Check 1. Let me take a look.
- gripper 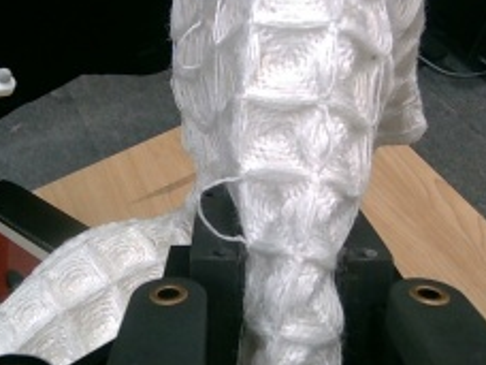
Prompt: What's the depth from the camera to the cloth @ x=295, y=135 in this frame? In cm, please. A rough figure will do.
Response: approx. 8 cm

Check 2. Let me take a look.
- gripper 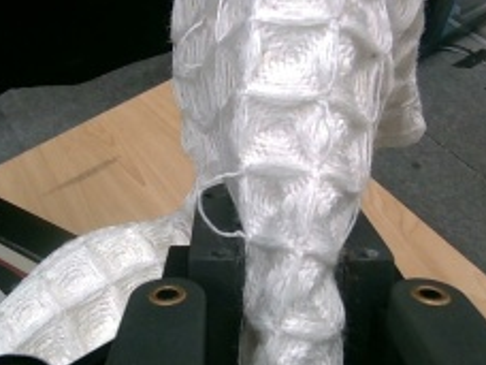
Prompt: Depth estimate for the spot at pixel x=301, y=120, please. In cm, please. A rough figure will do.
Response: approx. 8 cm

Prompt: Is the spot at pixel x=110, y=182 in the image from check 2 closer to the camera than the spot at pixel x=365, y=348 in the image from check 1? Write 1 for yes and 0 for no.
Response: 0

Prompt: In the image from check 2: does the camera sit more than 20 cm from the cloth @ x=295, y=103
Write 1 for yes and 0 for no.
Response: 0

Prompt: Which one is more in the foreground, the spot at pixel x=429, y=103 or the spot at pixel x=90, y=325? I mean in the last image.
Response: the spot at pixel x=90, y=325

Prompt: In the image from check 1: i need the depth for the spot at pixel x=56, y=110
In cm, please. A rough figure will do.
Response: approx. 139 cm

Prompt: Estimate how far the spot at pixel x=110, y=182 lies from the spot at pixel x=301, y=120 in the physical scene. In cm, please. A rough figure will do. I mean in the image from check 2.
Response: approx. 44 cm

